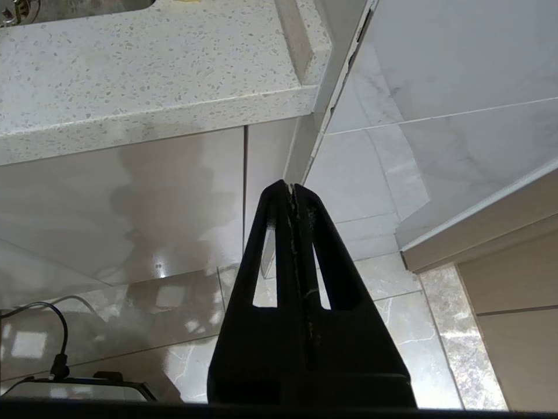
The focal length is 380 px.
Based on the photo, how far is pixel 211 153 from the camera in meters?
0.387

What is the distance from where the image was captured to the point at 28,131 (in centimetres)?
26.7

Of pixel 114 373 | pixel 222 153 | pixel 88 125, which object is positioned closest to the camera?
pixel 88 125

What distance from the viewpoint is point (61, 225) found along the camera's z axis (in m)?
0.474

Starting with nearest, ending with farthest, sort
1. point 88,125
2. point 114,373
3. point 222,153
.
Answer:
point 88,125
point 222,153
point 114,373

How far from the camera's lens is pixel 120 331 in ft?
3.023

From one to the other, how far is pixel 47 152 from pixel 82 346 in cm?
77.8

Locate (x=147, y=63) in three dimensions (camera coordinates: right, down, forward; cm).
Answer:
(-10.8, -11.9, 30.0)

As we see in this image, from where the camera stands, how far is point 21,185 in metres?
0.351

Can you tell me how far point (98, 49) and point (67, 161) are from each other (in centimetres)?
10.4

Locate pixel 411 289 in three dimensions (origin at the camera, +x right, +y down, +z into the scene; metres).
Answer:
(0.356, 0.215, 1.037)

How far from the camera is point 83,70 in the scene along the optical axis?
288 millimetres

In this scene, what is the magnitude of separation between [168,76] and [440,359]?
3.215 ft

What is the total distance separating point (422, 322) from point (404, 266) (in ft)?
0.501

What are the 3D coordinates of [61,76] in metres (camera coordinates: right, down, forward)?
(-0.171, -0.105, 0.283)

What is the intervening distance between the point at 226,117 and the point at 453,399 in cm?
96.8

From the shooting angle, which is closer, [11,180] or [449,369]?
[11,180]

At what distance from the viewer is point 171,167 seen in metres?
0.392

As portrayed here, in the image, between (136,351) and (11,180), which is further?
(136,351)

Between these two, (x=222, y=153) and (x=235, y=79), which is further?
(x=222, y=153)

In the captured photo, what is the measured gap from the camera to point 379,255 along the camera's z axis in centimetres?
103.3

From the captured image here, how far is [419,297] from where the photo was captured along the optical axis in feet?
3.380

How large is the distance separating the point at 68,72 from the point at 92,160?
0.265 feet
